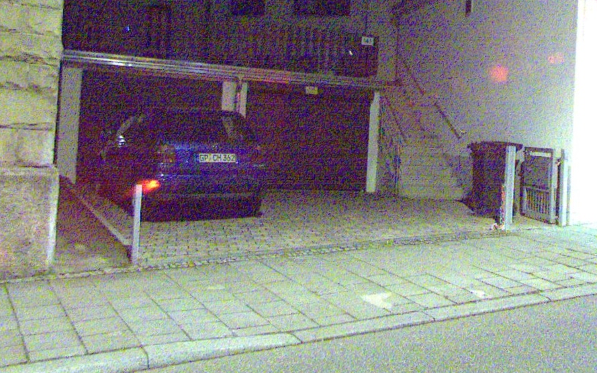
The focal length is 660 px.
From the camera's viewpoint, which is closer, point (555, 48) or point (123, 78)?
point (555, 48)

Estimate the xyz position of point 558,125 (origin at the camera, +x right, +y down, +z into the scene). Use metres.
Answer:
(3.60, -0.80, 8.84)

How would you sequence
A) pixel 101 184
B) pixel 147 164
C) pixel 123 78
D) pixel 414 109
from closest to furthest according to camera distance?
1. pixel 147 164
2. pixel 101 184
3. pixel 123 78
4. pixel 414 109

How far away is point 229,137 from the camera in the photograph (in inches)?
329

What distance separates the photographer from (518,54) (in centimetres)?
1001

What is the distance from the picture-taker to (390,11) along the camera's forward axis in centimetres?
1696

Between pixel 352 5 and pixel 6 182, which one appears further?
pixel 352 5

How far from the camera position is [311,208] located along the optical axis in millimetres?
9391

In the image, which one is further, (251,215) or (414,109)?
(414,109)

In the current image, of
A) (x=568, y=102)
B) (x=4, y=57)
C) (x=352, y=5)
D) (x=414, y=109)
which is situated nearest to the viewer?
(x=4, y=57)

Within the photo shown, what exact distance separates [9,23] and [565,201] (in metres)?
6.88

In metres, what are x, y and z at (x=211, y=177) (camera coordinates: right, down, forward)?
(-1.04, -0.11, 8.22)

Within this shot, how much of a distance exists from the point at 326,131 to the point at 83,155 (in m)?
4.61

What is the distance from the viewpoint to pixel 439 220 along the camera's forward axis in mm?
8610

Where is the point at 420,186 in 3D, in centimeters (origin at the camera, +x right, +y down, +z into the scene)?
(226, -1, 1211)

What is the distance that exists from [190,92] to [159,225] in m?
5.29

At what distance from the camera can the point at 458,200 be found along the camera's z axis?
10.7m

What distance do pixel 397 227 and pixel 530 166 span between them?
2448mm

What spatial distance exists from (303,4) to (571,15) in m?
12.0

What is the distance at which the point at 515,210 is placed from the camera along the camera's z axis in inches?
380

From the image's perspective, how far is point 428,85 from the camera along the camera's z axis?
13.9 metres

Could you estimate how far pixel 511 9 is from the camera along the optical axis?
10182 millimetres

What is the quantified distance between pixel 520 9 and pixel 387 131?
13.6 ft
